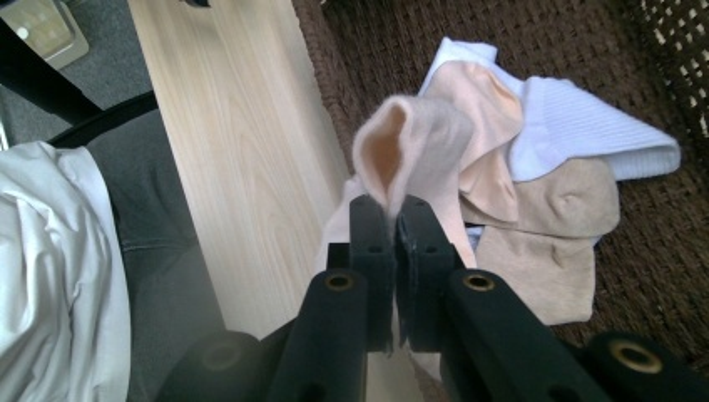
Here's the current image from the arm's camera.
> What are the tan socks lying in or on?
A dark brown woven basket.
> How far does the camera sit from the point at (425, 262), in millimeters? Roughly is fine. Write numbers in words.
seventy-eight millimetres
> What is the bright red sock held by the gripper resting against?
The held sock is pale cream, not red.
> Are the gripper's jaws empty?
No, they are holding a piece of pale fabric.
